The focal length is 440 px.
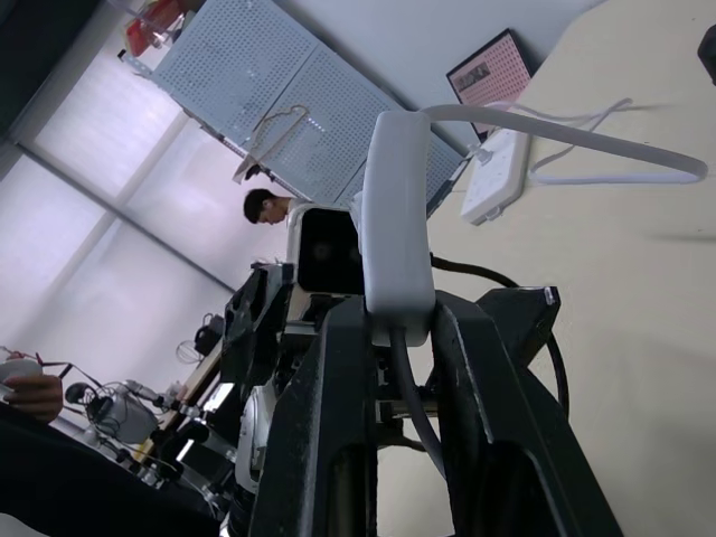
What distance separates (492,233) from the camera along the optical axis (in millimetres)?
532

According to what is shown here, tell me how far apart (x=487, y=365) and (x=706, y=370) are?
0.235 m

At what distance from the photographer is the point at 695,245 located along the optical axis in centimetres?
27.7

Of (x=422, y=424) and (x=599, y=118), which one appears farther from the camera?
(x=599, y=118)

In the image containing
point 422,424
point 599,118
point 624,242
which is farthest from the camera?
point 599,118

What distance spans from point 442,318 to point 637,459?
22.2 centimetres

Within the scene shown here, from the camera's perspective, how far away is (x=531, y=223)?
0.461 m

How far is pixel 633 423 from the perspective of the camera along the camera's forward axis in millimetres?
246

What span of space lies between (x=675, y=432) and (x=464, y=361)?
0.747 ft

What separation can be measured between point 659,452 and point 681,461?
0.46 inches

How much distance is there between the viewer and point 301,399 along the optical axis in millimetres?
68

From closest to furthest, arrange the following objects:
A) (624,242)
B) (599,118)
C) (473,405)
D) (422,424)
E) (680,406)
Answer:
(473,405) → (422,424) → (680,406) → (624,242) → (599,118)

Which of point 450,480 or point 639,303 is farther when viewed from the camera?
point 639,303

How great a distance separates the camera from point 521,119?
0.156 meters

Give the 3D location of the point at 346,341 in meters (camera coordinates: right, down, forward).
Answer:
(-0.001, 0.012, 0.074)

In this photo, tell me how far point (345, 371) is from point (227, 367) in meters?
0.148

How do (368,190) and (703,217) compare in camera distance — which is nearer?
(368,190)

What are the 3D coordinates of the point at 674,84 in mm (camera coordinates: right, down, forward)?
(288, -165, 390)

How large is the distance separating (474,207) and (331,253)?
1.297 ft

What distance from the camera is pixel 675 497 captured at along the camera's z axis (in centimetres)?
21.0

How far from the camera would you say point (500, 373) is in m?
0.067

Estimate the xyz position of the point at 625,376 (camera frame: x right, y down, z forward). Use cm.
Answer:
(16.7, 6.6, 26.6)

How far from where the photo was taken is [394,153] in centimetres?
10.3
